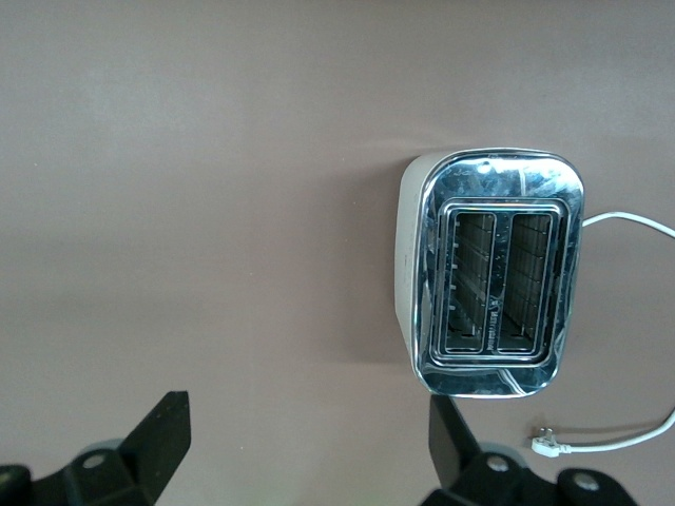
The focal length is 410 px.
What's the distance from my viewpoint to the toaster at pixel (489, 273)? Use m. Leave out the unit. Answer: 0.384
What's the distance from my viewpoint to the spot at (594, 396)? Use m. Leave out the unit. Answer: 0.611
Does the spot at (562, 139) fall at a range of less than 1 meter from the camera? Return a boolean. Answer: True
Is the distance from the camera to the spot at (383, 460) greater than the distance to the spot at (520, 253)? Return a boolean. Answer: True
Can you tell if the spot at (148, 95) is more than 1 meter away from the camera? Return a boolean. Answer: False
